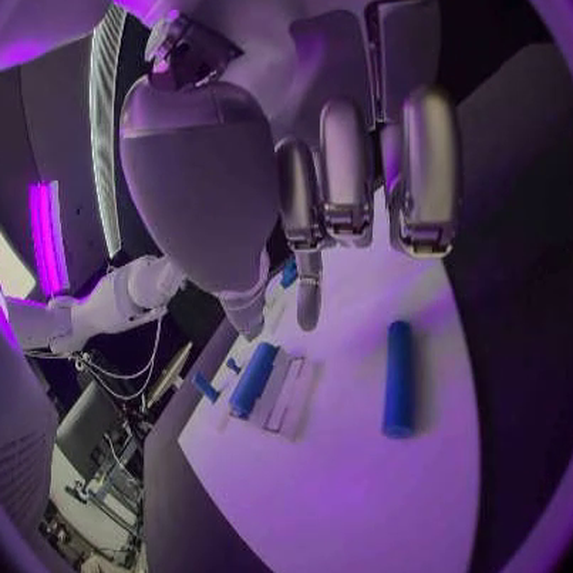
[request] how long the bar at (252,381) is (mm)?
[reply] 62 mm.
